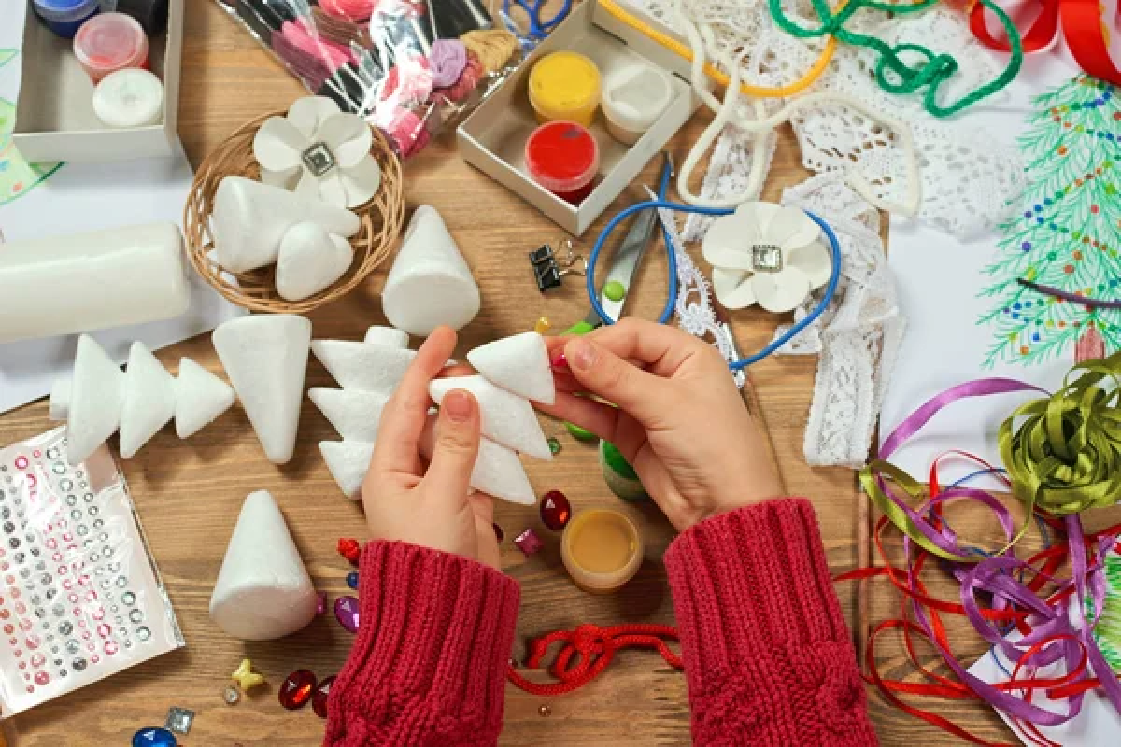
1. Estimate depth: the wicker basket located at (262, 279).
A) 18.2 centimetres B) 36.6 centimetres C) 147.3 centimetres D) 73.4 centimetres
D
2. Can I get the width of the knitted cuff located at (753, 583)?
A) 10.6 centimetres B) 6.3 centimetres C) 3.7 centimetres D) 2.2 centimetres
B
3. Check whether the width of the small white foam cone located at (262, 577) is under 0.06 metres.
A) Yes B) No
A
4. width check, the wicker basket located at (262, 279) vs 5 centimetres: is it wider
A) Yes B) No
A
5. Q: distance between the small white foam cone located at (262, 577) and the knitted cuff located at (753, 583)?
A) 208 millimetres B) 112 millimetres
A
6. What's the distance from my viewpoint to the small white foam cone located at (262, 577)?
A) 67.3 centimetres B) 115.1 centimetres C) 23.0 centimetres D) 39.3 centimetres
A
